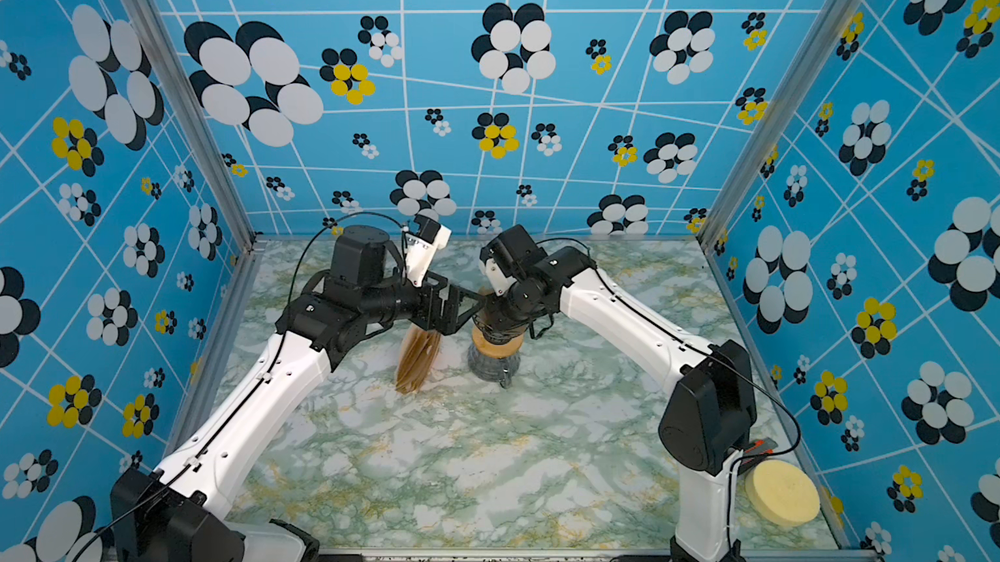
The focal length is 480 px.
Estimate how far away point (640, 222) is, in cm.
124.2
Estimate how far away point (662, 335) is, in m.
0.539
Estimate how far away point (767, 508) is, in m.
0.791
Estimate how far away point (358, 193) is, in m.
1.178
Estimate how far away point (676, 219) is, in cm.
122.3
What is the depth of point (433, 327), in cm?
64.4
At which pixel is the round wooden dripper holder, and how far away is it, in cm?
(497, 351), 90.4 cm
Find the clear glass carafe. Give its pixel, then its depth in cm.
(501, 370), 89.9 cm
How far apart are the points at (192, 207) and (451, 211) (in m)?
0.590
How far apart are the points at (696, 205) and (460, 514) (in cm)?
91.5
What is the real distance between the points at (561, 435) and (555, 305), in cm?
37.6
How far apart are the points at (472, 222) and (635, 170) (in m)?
0.409
